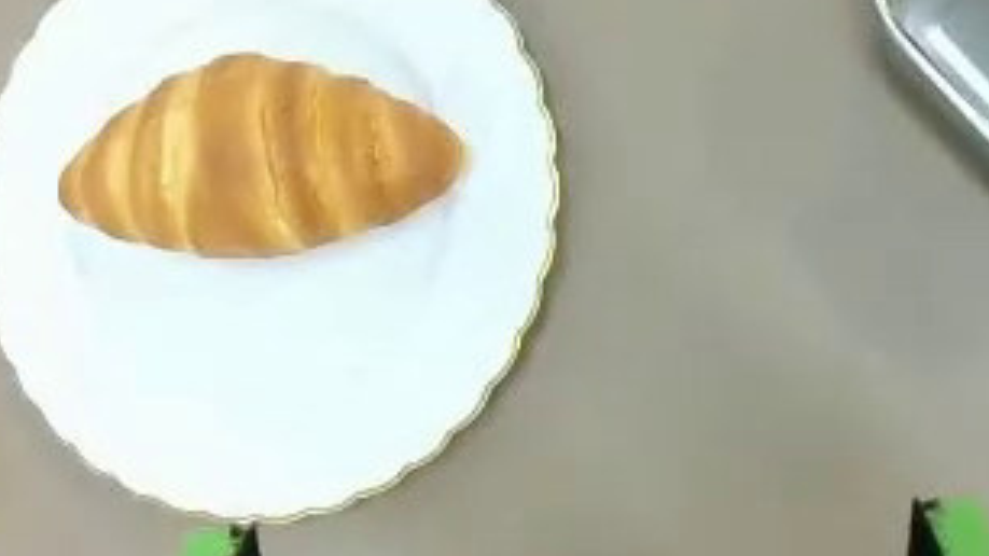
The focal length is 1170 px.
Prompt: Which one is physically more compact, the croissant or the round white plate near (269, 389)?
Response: The croissant.

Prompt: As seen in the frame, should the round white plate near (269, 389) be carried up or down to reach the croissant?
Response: Up.

